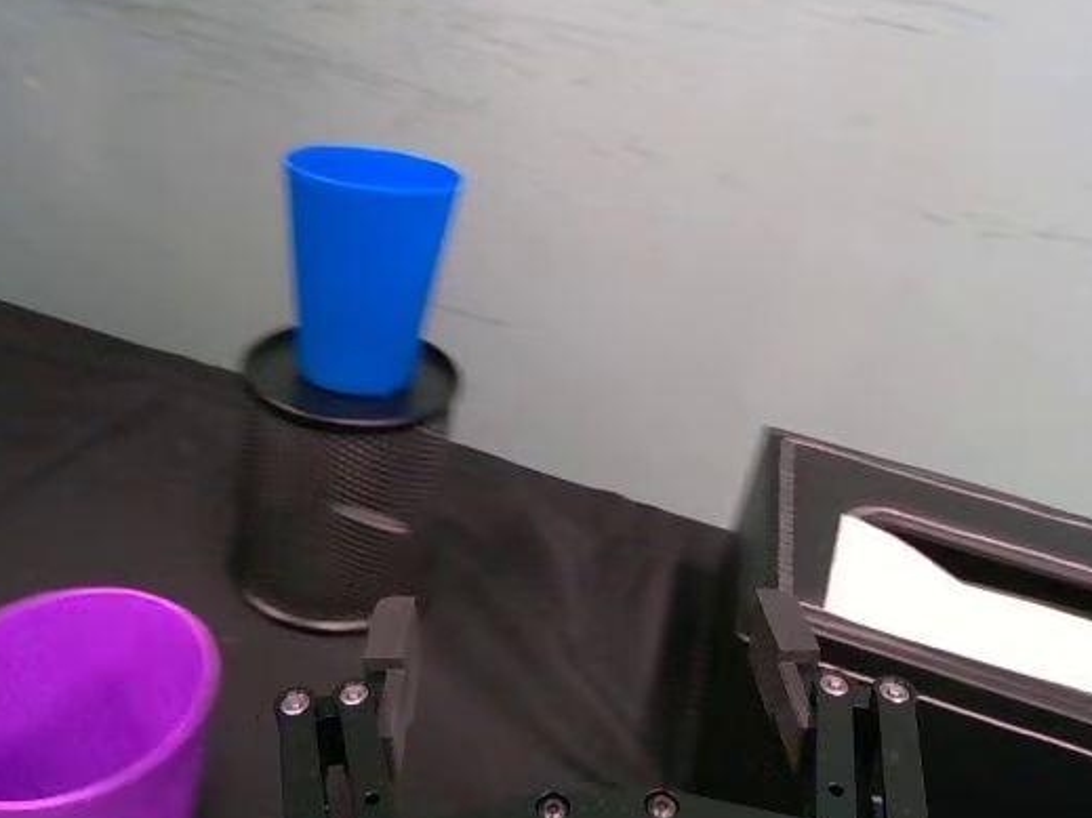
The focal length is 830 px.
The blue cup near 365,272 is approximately 0.05 m in width.
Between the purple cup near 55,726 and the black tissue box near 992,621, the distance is 0.27 m.
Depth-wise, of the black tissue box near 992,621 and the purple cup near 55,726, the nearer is the purple cup.
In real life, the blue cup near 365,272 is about 0.10 m long.
